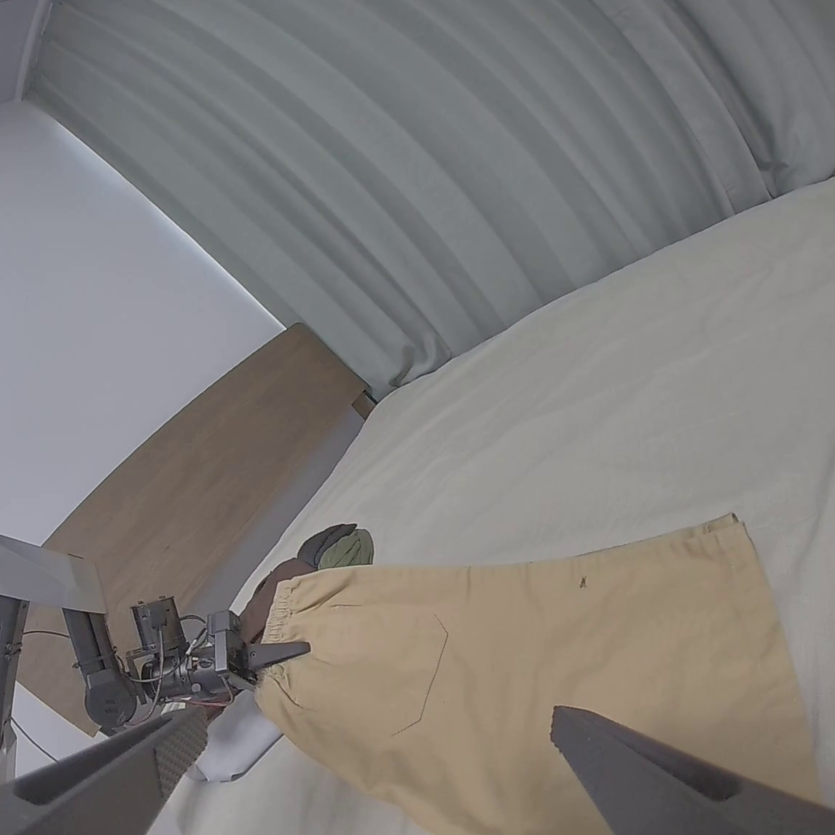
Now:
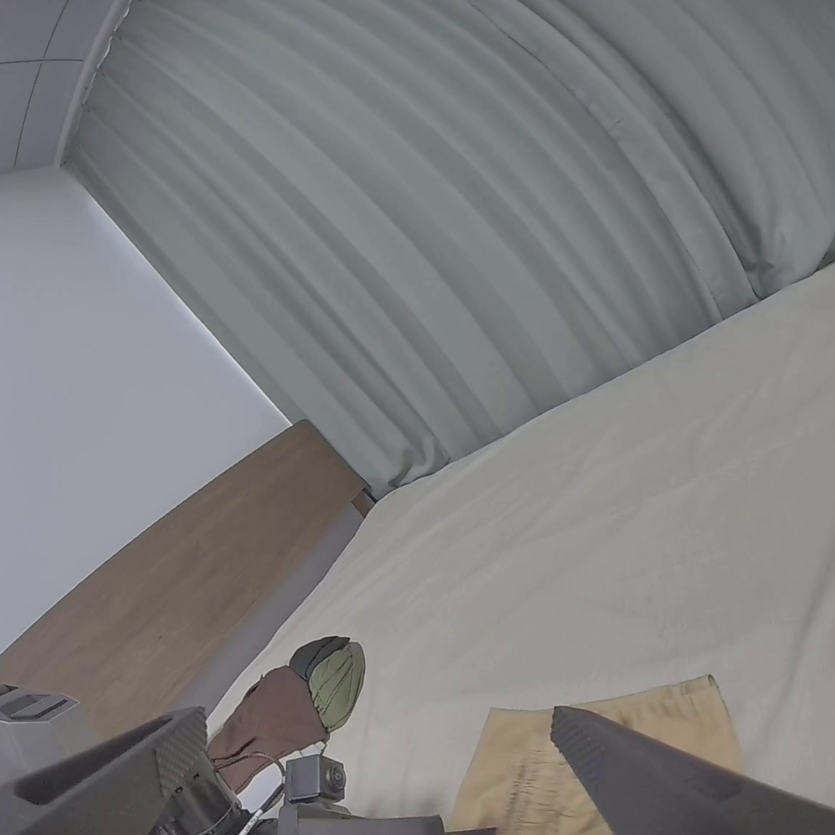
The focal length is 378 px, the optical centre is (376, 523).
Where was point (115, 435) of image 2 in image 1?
[105, 352]
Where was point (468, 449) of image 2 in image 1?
[470, 343]
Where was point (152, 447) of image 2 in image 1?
[144, 360]
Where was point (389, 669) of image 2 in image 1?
[398, 547]
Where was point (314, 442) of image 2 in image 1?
[311, 344]
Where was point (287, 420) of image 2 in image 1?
[281, 324]
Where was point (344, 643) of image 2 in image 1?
[351, 530]
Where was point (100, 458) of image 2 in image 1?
[93, 377]
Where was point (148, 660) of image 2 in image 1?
[158, 570]
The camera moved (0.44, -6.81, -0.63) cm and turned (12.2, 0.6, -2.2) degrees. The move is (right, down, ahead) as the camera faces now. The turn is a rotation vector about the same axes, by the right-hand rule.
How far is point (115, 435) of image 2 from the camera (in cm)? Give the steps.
In image 1: (105, 352)
Lens distortion: too large to triangulate
Depth ≈ 108.5 cm
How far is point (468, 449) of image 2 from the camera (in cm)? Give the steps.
In image 1: (470, 343)
Lens distortion: too large to triangulate
Depth ≈ 132.9 cm
